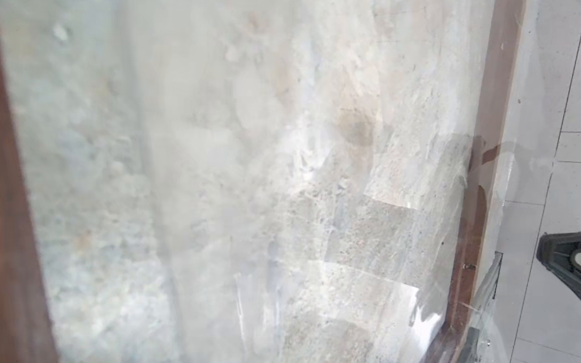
Quick sanity check: pixel column 118, row 250 more than 30 mm out from the camera?
1: Yes
2: No

1

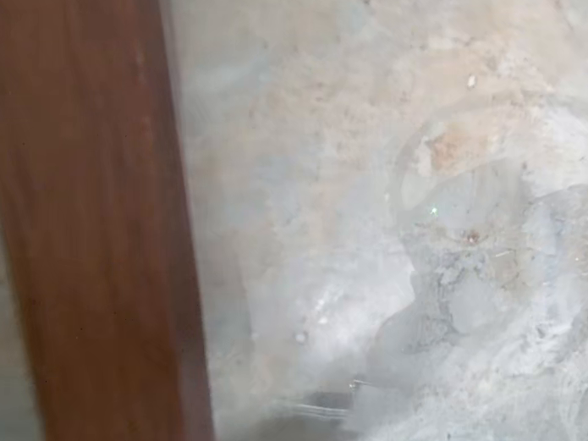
Quick sanity check: pixel column 481, row 109 more than 300 mm out from the camera?
1: Yes
2: No

2

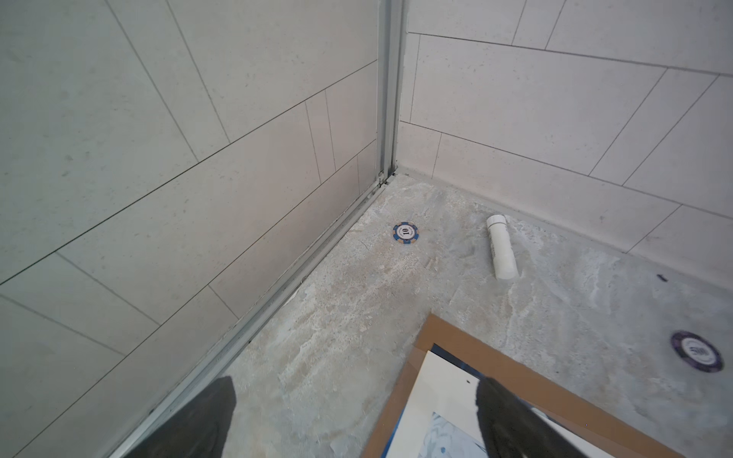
Quick sanity check: pixel column 195, row 49 more than 500 mm out from the camera?
1: No
2: Yes

1

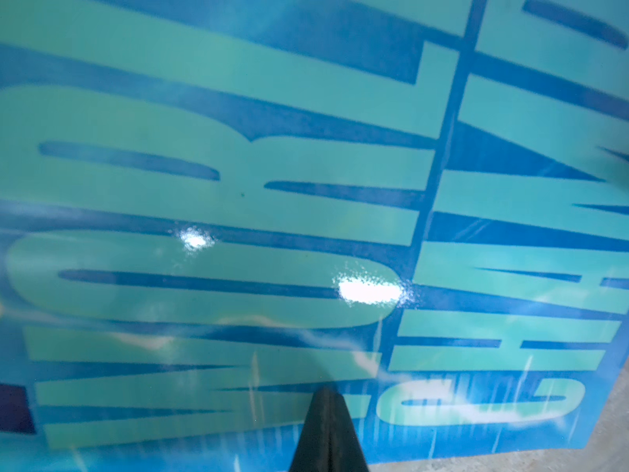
Quick sanity check: pixel column 212, row 376 more than 180 mm out from the camera?
1: Yes
2: No

2

